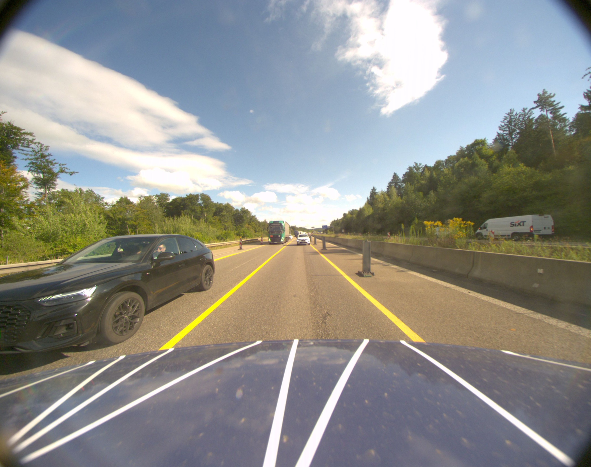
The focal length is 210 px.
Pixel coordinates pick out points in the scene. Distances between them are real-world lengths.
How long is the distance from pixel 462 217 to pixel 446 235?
104 ft

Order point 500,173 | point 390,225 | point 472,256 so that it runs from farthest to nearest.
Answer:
point 390,225, point 500,173, point 472,256

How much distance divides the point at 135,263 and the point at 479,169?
263ft

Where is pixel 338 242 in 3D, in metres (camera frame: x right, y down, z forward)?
(6.08, 0.96, 30.34)

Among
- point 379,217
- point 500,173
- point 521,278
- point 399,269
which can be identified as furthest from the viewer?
point 379,217

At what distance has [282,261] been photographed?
12.7 meters

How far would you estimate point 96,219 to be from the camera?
86.2ft

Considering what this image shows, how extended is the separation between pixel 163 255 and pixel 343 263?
8.28 meters

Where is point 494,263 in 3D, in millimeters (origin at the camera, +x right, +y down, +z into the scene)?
(5472, 780, 5750)

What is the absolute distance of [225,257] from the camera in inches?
619

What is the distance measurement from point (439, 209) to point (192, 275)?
4885 centimetres

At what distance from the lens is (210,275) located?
6101mm

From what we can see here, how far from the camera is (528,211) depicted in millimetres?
24163

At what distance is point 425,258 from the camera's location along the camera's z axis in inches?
349

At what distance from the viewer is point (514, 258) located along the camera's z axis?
220 inches

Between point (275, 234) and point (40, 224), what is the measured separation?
89.3ft

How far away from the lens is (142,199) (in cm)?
6888

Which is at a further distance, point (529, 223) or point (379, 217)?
point (379, 217)

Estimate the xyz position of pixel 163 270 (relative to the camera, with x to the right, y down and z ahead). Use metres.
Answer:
(-2.61, 0.68, 4.07)

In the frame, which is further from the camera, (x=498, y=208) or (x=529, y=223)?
(x=498, y=208)

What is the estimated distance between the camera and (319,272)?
8.86 metres

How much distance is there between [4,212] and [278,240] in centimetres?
3822

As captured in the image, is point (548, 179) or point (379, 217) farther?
point (379, 217)
